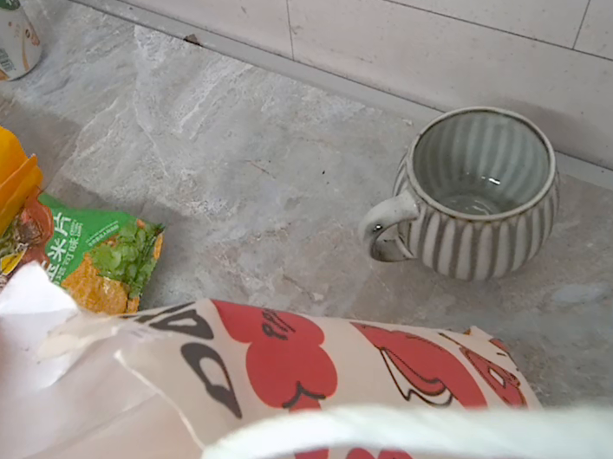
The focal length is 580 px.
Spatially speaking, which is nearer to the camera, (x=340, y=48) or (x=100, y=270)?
(x=100, y=270)

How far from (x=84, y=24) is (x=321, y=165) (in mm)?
325

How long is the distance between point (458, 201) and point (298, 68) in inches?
8.06

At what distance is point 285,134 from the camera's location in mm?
502

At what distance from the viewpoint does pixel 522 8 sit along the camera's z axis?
420mm

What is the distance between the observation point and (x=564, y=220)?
43.7cm

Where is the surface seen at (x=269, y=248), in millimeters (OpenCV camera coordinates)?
(-32, 15, 448)

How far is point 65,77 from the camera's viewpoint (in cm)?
56.9

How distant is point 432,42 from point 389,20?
0.125 feet

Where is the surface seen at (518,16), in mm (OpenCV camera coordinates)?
(145, -139, 425)

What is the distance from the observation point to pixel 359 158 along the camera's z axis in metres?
0.48

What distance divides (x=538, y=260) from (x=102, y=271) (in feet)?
1.01

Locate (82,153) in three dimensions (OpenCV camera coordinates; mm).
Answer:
(-208, -64, 514)

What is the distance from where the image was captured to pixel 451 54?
478mm

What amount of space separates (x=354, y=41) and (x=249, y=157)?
0.14 metres

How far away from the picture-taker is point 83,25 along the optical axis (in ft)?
2.00

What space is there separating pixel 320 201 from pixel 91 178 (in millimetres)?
205

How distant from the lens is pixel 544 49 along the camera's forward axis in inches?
17.06

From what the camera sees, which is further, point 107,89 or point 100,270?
point 107,89

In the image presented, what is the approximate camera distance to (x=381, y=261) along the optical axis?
1.415 ft
